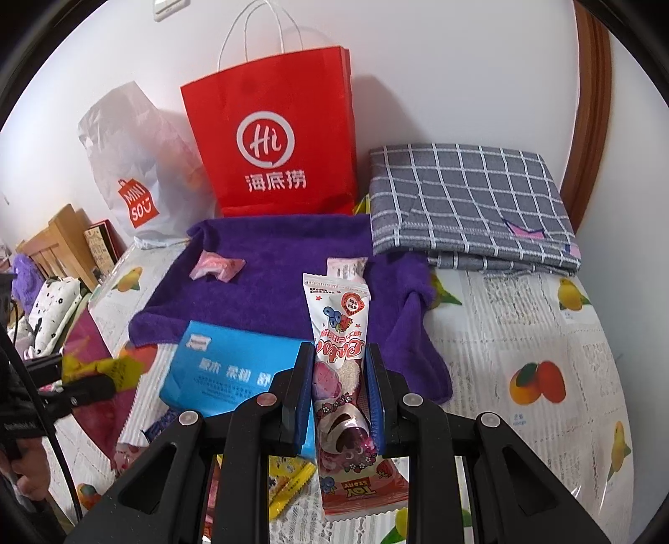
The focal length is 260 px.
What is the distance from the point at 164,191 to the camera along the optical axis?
0.327 m

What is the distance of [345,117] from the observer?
27.0cm

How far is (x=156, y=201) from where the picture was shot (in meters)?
0.335

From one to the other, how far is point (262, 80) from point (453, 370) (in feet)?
1.295

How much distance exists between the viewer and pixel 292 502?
0.154 m

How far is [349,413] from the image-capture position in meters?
0.099

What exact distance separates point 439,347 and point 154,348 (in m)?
0.346

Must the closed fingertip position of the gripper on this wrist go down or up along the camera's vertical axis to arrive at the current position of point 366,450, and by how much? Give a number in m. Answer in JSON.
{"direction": "down", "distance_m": 0.031}

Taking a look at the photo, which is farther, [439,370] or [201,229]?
[201,229]

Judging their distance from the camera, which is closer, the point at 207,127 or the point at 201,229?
the point at 207,127

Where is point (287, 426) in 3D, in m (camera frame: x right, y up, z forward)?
(-0.015, -0.042, 0.067)

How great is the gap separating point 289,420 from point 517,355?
0.264m

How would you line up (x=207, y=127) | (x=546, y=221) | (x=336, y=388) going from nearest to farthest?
(x=336, y=388) < (x=207, y=127) < (x=546, y=221)

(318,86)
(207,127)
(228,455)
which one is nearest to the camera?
(228,455)

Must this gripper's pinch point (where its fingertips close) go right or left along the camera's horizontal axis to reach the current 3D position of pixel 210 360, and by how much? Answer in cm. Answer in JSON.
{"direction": "left", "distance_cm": 10.9}

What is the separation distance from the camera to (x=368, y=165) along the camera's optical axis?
425 mm

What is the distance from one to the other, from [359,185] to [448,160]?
16.1 centimetres

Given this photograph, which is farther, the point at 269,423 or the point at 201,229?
the point at 201,229

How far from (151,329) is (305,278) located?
0.256 m

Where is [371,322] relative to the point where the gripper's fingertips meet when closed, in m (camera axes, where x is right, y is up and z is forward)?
(0.033, -0.003, 0.140)

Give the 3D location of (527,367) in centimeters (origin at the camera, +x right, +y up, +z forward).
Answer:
(20.3, -8.9, 21.4)

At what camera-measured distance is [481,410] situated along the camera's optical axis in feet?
0.637

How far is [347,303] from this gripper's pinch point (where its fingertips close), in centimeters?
2.7

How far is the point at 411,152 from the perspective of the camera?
382 millimetres

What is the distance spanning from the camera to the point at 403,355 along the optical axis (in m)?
0.208

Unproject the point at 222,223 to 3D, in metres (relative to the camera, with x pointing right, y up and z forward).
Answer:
(-0.194, 0.102, 0.387)

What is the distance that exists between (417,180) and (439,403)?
30.9cm
